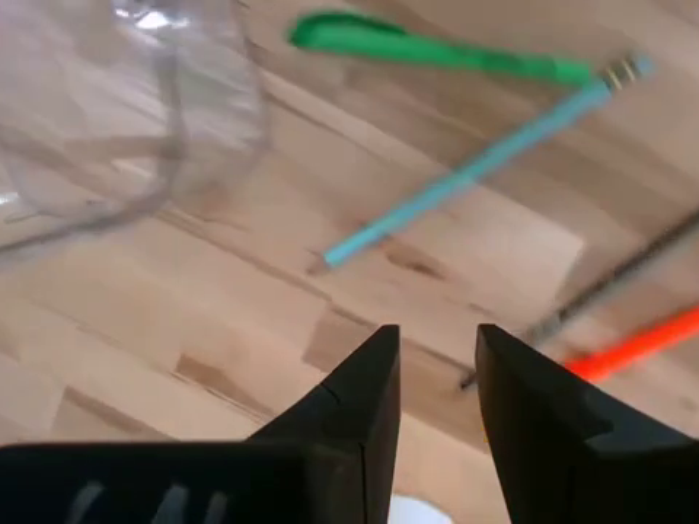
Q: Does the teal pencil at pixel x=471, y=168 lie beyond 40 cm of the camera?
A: Nope
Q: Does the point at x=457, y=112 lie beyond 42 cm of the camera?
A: Nope
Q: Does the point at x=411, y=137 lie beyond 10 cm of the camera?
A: Yep
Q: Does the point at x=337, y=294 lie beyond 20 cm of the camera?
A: Yep
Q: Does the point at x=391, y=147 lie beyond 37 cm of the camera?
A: Nope
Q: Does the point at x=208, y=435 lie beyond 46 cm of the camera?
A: Nope
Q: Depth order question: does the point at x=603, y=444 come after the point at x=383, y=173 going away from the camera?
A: Nope
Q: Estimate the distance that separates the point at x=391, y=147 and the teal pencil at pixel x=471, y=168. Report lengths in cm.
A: Around 4.1 cm
